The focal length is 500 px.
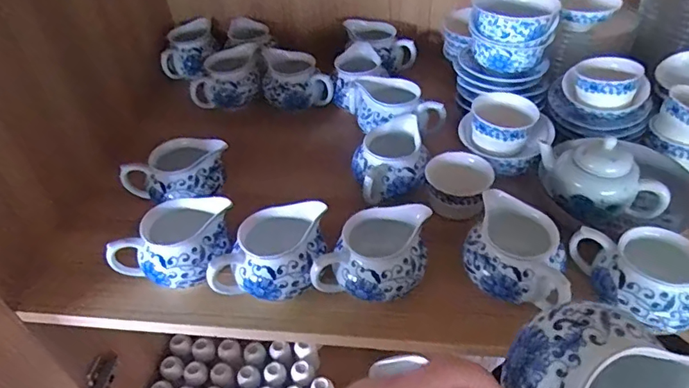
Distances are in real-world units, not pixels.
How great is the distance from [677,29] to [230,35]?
0.57 m

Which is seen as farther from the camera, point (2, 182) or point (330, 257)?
point (2, 182)

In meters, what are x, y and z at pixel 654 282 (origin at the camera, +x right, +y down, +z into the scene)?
(0.229, 0.066, 0.368)

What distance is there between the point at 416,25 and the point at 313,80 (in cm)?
19.1

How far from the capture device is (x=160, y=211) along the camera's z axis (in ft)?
1.44

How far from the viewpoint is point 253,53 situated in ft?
2.13

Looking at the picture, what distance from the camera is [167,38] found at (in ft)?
2.36

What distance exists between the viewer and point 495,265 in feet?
1.29

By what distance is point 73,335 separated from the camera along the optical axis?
2.089 feet

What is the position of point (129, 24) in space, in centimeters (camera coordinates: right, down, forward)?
(-27.9, -22.0, 64.7)

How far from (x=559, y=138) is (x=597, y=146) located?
7.6cm

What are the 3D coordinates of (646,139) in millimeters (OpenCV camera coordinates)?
(323, -59, 534)

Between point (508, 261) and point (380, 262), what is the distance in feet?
0.33

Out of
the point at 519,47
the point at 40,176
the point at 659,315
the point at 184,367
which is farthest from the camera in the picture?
the point at 184,367

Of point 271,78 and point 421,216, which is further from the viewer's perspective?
point 271,78

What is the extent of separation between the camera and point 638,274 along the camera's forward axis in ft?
1.23

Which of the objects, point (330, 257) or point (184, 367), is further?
point (184, 367)

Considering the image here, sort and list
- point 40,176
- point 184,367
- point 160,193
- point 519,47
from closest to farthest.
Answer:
point 160,193, point 519,47, point 40,176, point 184,367

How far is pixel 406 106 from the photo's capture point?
559mm

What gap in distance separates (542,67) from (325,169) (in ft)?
0.93

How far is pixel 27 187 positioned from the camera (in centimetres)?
62.2

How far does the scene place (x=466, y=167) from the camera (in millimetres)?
480

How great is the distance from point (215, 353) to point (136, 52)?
0.45 metres
